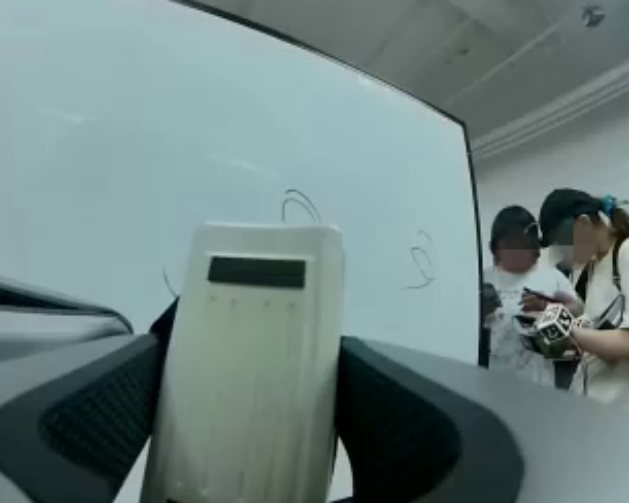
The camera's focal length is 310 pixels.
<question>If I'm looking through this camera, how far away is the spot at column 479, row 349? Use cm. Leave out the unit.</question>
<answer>70.1</answer>
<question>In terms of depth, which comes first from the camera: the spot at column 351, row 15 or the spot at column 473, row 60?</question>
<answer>spot at column 351, row 15</answer>
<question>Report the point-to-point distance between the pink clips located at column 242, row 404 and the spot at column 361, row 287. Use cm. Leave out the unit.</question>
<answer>pink clips not found</answer>
